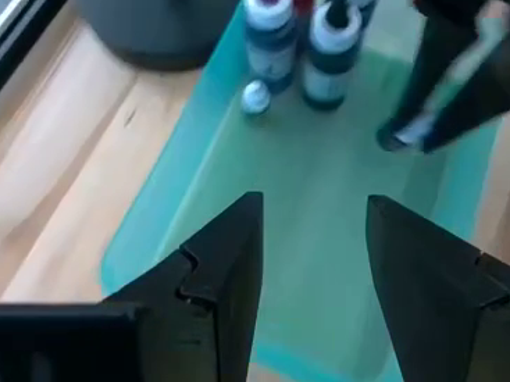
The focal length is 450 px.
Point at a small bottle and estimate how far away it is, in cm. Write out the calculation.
Location: (330, 60)
Opposite edges: (308, 47), (356, 57)
Apparent size = √((356 - 308)² + (57 - 47)²) = 49 px
Physical size ≈ 3.1 cm
Depth = focal length · physical size / apparent size = 450 · 3.1 / 49 = 28.5 cm
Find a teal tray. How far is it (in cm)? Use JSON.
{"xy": [299, 154], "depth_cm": 33.8}
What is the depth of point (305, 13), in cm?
30.4
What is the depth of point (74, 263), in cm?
31.1
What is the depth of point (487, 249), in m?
0.312
